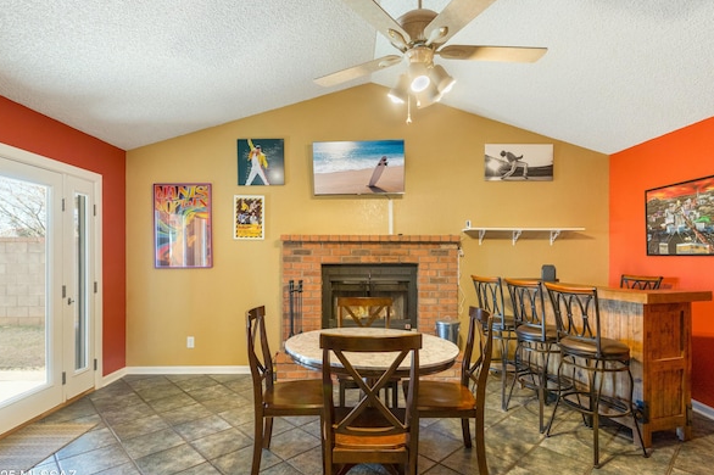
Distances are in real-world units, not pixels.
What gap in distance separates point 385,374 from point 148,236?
3408 millimetres

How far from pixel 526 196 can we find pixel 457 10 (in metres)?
2.87

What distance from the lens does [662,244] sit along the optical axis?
3.21m

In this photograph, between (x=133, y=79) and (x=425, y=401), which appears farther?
(x=133, y=79)

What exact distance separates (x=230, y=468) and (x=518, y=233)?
341 centimetres

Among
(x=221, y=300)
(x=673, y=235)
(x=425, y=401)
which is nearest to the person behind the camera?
(x=425, y=401)

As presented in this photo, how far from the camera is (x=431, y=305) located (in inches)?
150

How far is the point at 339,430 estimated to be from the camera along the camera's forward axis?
5.46 ft

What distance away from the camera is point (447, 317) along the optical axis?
150 inches

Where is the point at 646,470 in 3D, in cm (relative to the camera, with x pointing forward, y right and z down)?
(209, 175, 141)

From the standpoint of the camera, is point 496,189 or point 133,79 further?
point 496,189

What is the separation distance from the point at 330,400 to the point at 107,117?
320cm

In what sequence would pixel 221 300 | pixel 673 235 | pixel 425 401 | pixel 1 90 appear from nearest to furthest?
pixel 425 401 → pixel 1 90 → pixel 673 235 → pixel 221 300

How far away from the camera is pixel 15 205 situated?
107 inches

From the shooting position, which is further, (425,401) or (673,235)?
(673,235)

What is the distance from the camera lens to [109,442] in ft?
8.06

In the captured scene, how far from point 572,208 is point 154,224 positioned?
4.66 metres

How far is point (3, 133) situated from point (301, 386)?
2826 mm

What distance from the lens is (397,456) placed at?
1.64m

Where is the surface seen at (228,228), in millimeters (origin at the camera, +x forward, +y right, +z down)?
(3919, -1418, -100)

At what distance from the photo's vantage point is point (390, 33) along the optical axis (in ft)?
5.84

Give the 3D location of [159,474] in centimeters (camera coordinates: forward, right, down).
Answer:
(210, -117, 141)

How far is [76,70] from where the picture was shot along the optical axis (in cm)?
252
